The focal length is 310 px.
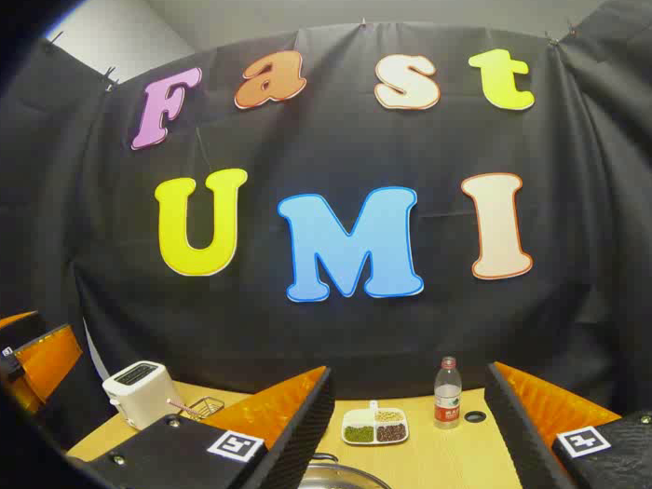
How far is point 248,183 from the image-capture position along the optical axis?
74.0cm

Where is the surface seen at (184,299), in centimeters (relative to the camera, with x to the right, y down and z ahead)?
(-41.3, 16.9, 77.4)

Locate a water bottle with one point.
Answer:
(447, 394)

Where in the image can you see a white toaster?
(135, 392)

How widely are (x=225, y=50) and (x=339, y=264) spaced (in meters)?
0.876

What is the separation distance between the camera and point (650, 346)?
1.156ft

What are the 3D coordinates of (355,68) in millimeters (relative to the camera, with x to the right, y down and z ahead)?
(45, -550, 692)

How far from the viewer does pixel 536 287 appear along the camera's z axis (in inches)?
24.19

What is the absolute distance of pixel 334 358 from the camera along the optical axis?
71.3cm

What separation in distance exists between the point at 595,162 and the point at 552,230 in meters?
0.258

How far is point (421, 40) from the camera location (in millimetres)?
662

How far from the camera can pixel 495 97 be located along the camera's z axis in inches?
24.63

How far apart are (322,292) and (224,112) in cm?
63.0

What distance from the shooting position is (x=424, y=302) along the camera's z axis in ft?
2.199

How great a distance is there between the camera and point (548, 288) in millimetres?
607

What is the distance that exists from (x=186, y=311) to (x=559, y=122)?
1226 millimetres
